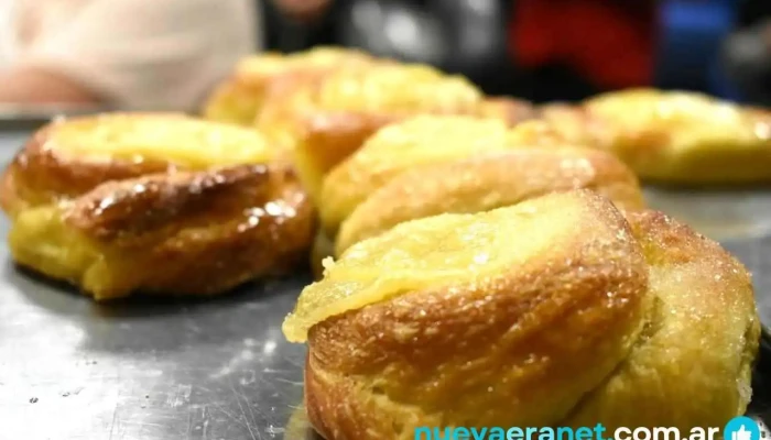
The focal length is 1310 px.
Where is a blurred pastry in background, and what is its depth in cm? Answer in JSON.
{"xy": [459, 173], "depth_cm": 38.6}
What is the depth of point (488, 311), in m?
0.297
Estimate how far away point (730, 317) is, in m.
0.308
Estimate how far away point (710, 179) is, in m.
0.505
